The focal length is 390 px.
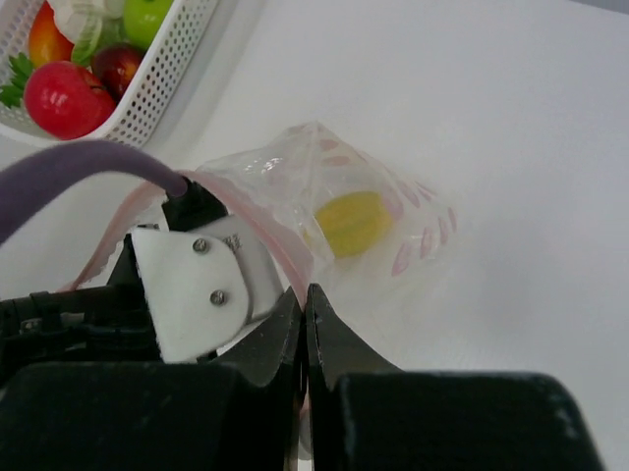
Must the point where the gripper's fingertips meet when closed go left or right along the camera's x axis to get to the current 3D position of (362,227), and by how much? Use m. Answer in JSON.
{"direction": "right", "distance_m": 0.052}

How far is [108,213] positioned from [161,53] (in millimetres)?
203

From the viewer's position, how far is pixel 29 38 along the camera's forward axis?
48.9cm

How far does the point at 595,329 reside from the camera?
1.165 feet

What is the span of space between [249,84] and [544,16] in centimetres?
35.2

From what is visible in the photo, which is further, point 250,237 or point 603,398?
point 603,398

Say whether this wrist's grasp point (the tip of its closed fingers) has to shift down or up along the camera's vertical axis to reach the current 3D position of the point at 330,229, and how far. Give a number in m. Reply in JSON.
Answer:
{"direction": "up", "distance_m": 0.030}

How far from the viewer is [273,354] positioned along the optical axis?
0.08 metres

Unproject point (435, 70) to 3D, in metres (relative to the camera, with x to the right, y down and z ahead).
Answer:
(0.140, -0.195, 0.441)

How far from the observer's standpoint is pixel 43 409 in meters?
0.03

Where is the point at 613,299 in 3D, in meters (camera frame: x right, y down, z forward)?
(0.281, 0.057, 0.358)

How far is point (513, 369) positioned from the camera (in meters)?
0.36

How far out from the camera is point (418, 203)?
0.41 m

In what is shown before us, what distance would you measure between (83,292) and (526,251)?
378 mm

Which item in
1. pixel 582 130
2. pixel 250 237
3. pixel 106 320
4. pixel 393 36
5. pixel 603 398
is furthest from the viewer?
pixel 393 36

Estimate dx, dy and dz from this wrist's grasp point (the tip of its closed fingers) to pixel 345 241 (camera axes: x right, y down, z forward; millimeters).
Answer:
(35, -17, 246)

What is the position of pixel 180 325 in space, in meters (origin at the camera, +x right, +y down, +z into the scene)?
(-0.046, 0.030, 0.132)

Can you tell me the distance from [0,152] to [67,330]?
520 mm

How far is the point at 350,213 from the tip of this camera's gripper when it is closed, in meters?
0.25

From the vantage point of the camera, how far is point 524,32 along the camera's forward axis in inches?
16.99

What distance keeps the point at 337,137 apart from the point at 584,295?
0.976 feet

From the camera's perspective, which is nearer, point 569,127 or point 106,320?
point 106,320

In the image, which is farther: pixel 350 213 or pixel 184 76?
pixel 184 76

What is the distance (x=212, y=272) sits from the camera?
0.439ft

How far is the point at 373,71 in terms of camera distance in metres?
0.45

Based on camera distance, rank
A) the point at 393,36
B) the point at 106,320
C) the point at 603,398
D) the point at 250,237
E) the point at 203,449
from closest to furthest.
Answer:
the point at 203,449 → the point at 250,237 → the point at 106,320 → the point at 603,398 → the point at 393,36

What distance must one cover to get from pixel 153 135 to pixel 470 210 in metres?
0.39
